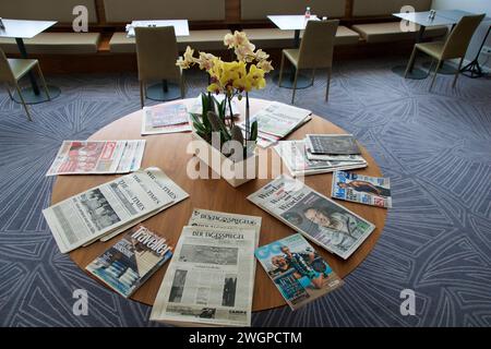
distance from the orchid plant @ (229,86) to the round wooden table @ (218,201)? 0.4 meters
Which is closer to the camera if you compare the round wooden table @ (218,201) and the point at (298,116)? the round wooden table @ (218,201)
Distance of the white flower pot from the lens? 1.8 meters
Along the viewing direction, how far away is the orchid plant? 1.6 meters
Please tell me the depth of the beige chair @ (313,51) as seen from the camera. 3.5 meters
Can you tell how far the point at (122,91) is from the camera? 3.9 meters
